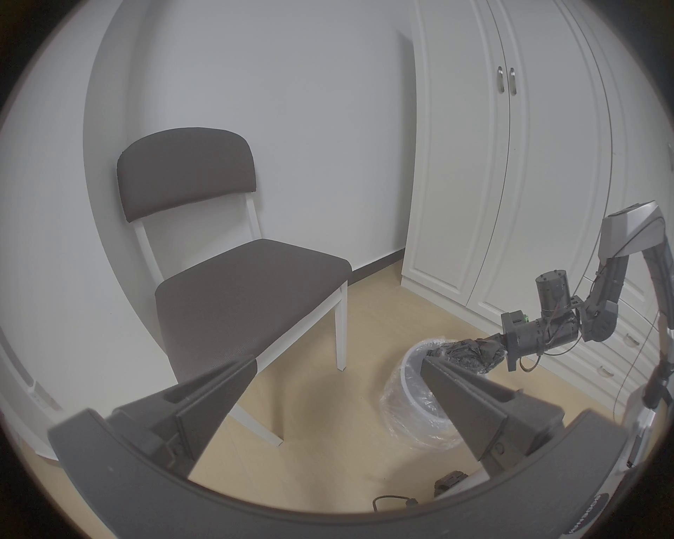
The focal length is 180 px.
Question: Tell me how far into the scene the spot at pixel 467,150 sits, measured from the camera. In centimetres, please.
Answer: Approx. 52.7 centimetres

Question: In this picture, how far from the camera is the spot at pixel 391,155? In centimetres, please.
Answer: Approx. 90.7 centimetres

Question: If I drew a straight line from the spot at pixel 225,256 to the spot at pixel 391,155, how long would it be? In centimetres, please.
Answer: Approx. 98.6 centimetres

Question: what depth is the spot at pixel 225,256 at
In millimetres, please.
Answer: Approx. 464 millimetres

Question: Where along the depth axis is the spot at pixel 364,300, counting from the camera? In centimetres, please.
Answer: Approx. 98.1 centimetres

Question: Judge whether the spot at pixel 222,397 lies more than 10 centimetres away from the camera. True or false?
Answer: False

